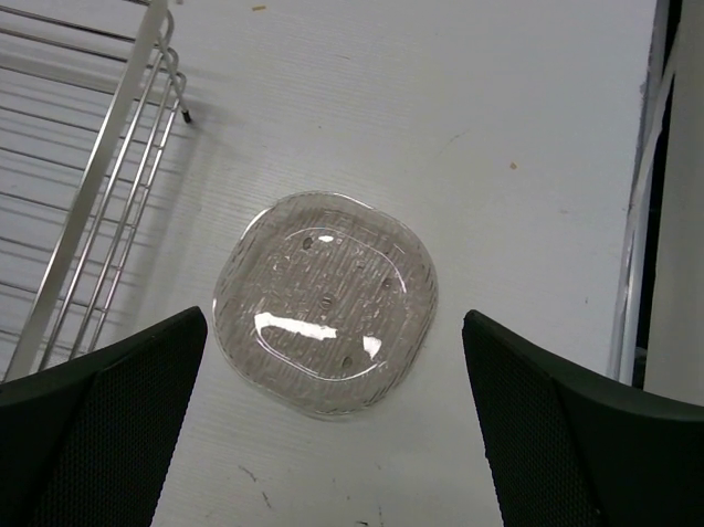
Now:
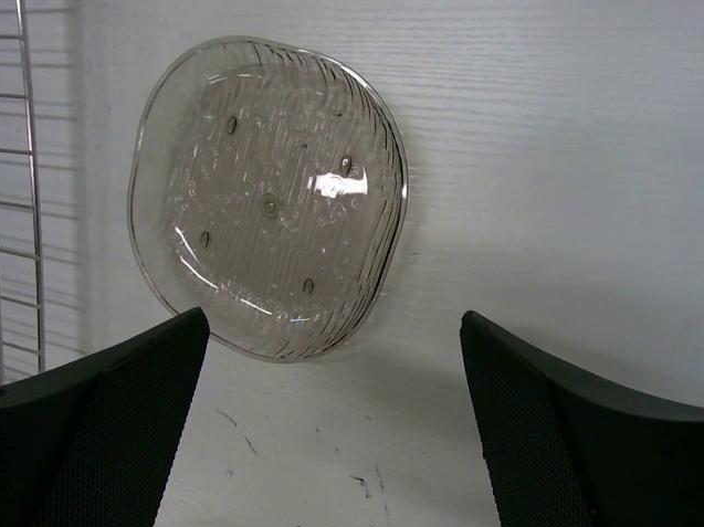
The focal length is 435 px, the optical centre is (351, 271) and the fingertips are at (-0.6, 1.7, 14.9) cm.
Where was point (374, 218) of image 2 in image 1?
[406, 321]
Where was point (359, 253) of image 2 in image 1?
[392, 344]
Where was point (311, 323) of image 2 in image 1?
[344, 390]
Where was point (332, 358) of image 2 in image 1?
[358, 419]
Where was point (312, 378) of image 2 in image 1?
[337, 435]
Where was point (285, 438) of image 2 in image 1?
[303, 489]
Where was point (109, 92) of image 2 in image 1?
[203, 197]
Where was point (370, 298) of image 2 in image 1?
[398, 378]
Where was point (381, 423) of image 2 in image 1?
[390, 472]
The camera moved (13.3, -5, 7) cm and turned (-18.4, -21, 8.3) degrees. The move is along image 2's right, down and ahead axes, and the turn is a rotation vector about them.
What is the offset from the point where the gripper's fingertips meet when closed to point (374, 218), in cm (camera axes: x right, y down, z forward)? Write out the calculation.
In image 1: (406, 321)
Lens distortion: small
Corrected for the turn = (406, 321) rotated by (18.4, 21, -8.3) degrees = (585, 153)
Parallax in x = 585 − 374 = 211 px
Pixels from centre = 585 − 351 = 234 px
Depth = (focal length × move right − pixels from centre × move ahead) / parallax = (435 × 13.3 − 234 × 7) / 211 = (5785.5 − 1638) / 211 = 4147.5 / 211 = 19.7 cm
Right of the camera = (x − centre x) × depth / focal length = (374 − 351) × 19.7 / 435 = 1.0 cm
Down from the camera = (y − centre y) × depth / focal length = (218 − 271) × 19.7 / 435 = -2.4 cm
Offset = (right, down, depth) − fingertips = (1.0, -2.4, 19.7) − (-0.6, 1.7, 14.9) = (1.6, -4.1, 4.8) cm
Would closing now pinch that exact spot? no
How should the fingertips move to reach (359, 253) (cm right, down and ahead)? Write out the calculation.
In image 1: (392, 344)
Lens distortion: small
Corrected for the turn = (392, 344) rotated by (18.4, 21, -8.3) degrees = (569, 182)
Parallax in x = 569 − 359 = 210 px
Pixels from centre = 569 − 351 = 218 px
Depth = (focal length × move right − pixels from centre × move ahead) / parallax = (435 × 13.3 − 218 × 7) / 210 = (5785.5 − 1526) / 210 = 4259.5 / 210 = 20.3 cm
Right of the camera = (x − centre x) × depth / focal length = (359 − 351) × 20.3 / 435 = 0.4 cm
Down from the camera = (y − centre y) × depth / focal length = (253 − 271) × 20.3 / 435 = -0.8 cm
Offset = (right, down, depth) − fingertips = (0.4, -0.8, 20.3) − (-0.6, 1.7, 14.9) = (1.0, -2.5, 5.4) cm
Would closing now pinch that exact spot? no
